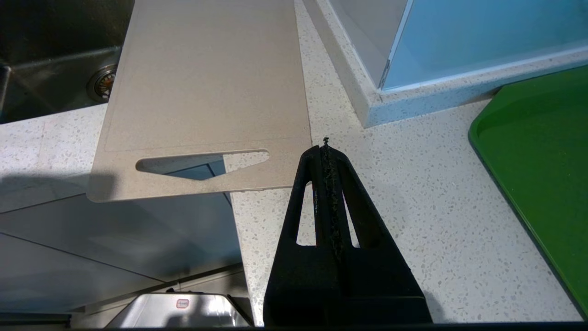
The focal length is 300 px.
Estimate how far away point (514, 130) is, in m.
0.349
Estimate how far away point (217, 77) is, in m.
0.384
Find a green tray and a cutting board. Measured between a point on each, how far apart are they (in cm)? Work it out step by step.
Green tray: at (529, 127), depth ≈ 35.1 cm
Cutting board: at (209, 97), depth ≈ 37.1 cm
Offset in the image plane ≈ 38.9 cm
Depth offset = 37.1 - 35.1 = 2.0 cm
Total distance = √(offset in the image plane² + depth offset²) = √(38.9² + 2.0²) = 39.0 cm
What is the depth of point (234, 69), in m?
0.388
